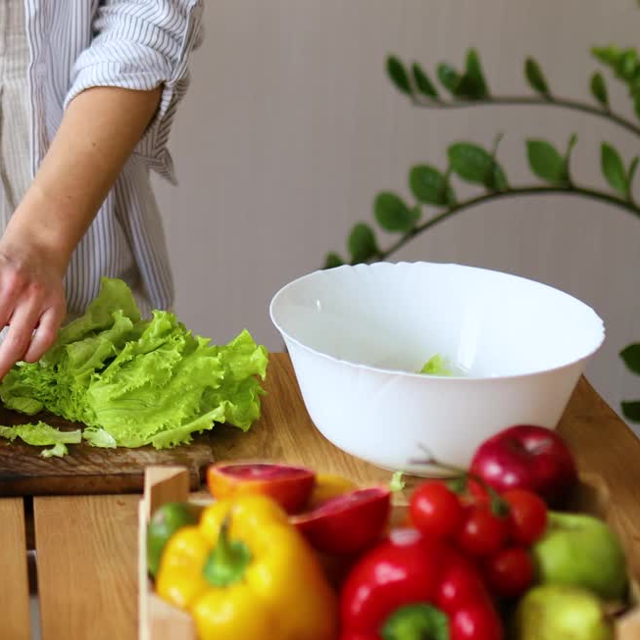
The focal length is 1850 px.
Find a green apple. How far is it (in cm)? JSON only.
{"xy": [563, 624], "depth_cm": 104.8}
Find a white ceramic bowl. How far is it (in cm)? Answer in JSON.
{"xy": [416, 325], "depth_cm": 153.2}
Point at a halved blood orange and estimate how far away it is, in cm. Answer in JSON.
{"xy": [261, 482], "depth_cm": 115.7}
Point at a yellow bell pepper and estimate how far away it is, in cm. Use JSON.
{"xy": [250, 584], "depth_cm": 105.7}
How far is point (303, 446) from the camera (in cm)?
148.2
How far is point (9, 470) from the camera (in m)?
1.402
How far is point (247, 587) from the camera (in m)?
1.055
